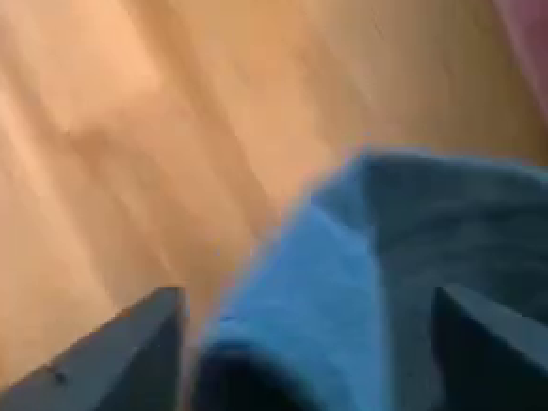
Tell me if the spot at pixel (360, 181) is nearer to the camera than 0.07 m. nope
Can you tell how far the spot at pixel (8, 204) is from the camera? 0.182 m
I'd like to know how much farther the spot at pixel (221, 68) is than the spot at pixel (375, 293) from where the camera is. 0.028 m
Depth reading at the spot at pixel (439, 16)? 0.158 m
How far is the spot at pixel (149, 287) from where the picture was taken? 0.170 m
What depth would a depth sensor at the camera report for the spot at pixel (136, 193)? 0.173 m
